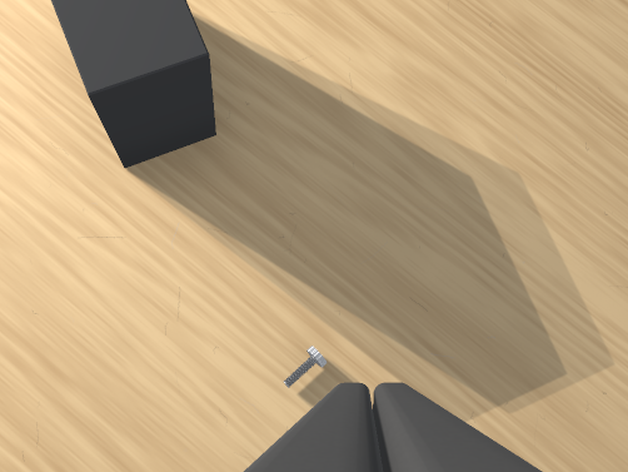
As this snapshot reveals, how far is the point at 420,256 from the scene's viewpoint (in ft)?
1.277

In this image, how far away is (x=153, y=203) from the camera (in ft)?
1.246

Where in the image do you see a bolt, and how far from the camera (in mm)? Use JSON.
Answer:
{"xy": [307, 366], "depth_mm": 361}

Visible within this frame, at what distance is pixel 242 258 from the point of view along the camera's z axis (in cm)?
37.8

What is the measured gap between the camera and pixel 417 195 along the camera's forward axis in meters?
0.397

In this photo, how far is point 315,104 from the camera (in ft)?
1.322

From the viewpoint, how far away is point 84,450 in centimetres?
34.8

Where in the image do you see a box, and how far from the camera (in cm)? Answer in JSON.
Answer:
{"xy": [124, 21], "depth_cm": 29.7}

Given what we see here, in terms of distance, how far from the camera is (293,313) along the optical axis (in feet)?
1.228

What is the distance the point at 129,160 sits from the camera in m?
0.374
